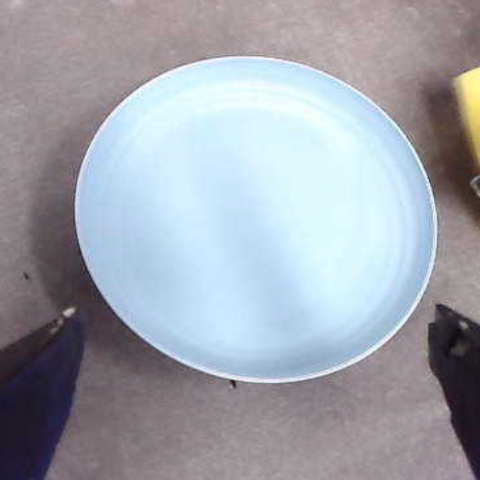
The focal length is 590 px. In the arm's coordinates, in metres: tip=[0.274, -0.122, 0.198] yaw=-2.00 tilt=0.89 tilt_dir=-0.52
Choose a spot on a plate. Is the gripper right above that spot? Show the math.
Plate: at (255, 220)
Going straight down, the gripper lands at: (218, 453)
Gap right in the image: about 0.018 m
Gap up in the image: about 0.125 m
Image right, in the arm's axes = (cos(yaw), sin(yaw)) = (cos(-2.00), sin(-2.00)) = (-0.416, -0.909)
Image up, in the arm's axes = (-sin(yaw), cos(yaw)) = (0.909, -0.416)
Move = gap right * image right + gap up * image up = 0.018 * (-0.416, -0.909) + 0.125 * (0.909, -0.416) = (0.106, -0.068) m
Target = tip + move = (0.274, -0.122) + (0.106, -0.068) = (0.380, -0.190) m
Length of the move = sqrt(0.106^2 + (-0.068)^2) = 0.126 m
Lined up (within 0.02 m)? 0.126 >= 0.02, so no
